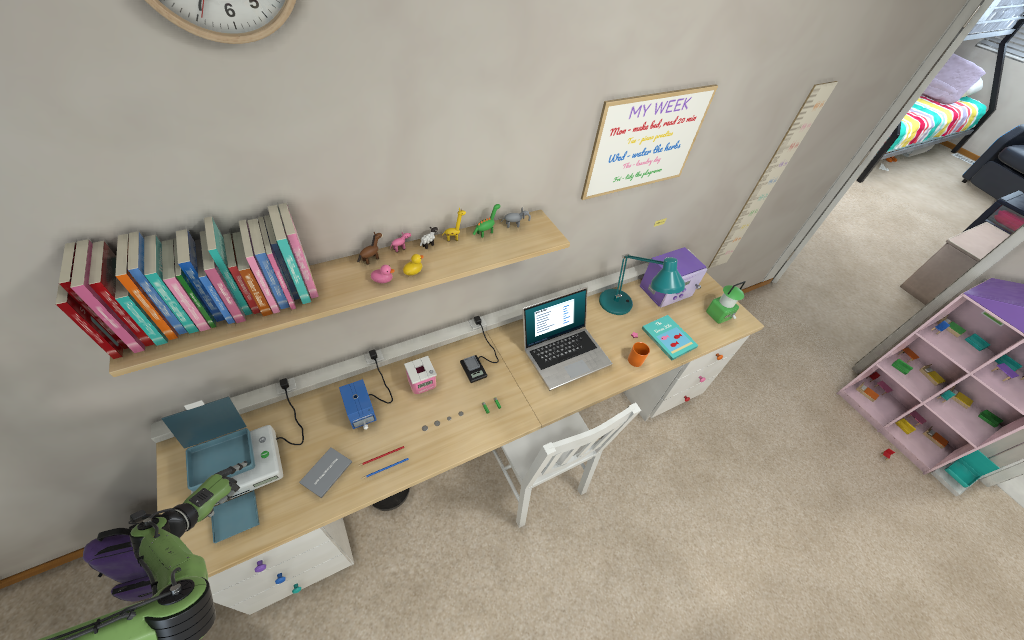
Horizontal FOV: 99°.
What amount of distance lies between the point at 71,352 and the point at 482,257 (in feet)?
4.04

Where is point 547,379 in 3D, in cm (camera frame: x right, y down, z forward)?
(15.1, 25.3, 186.0)

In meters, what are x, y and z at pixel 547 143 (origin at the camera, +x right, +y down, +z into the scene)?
(0.123, -0.610, 1.511)

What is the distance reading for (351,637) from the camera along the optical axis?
184.2 cm

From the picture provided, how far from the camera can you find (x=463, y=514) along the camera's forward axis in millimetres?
2197

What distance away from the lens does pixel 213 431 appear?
147.2cm

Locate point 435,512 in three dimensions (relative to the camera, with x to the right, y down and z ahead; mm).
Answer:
(-383, 965, 2191)

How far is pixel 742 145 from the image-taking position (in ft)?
6.70

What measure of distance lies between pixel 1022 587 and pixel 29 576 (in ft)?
15.28

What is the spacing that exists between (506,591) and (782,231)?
9.111ft

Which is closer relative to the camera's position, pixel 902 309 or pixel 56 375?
pixel 56 375

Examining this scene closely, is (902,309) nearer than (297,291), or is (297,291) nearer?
(297,291)

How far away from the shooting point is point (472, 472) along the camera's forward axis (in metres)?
2.34

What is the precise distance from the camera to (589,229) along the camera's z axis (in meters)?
1.96

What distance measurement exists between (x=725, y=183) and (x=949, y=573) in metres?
2.28

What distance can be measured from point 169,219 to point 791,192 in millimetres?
2990

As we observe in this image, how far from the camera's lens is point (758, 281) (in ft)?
11.22

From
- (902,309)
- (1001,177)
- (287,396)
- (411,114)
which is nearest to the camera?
(411,114)

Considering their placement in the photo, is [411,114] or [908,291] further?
[908,291]

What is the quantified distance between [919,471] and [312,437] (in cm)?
330.8

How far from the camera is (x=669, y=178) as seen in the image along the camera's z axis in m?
1.94

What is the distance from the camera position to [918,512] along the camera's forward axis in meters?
2.41

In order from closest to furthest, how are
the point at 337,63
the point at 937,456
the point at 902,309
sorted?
the point at 337,63
the point at 937,456
the point at 902,309
